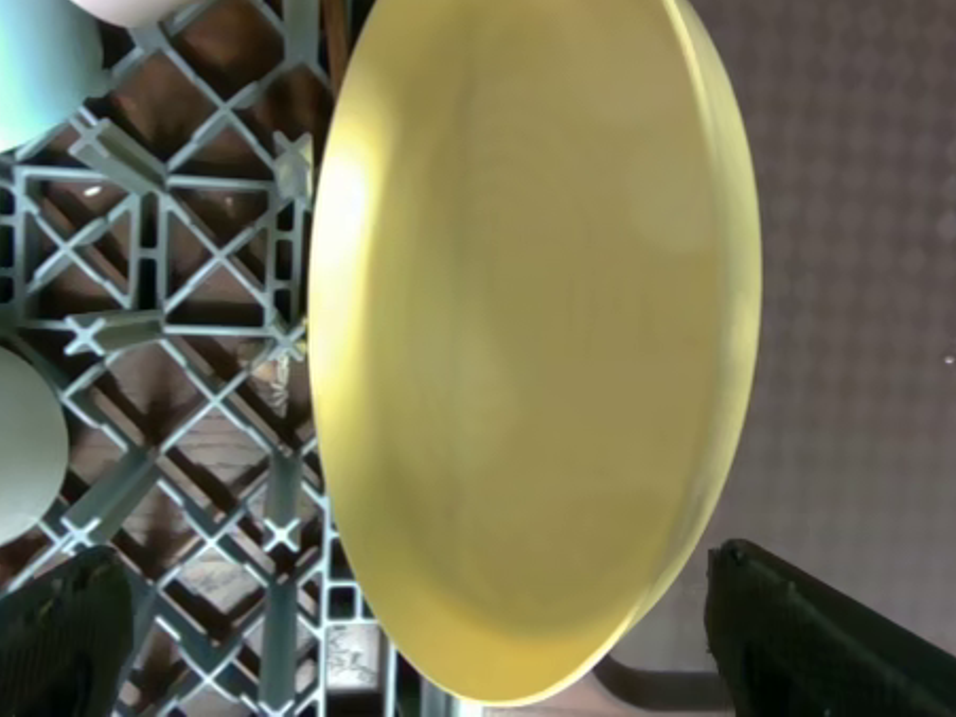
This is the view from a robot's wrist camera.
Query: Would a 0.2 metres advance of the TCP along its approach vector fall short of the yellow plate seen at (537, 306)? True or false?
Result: False.
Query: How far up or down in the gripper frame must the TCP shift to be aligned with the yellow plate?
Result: Up: 0.004 metres.
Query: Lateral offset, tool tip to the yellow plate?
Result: Right: 0.032 metres.
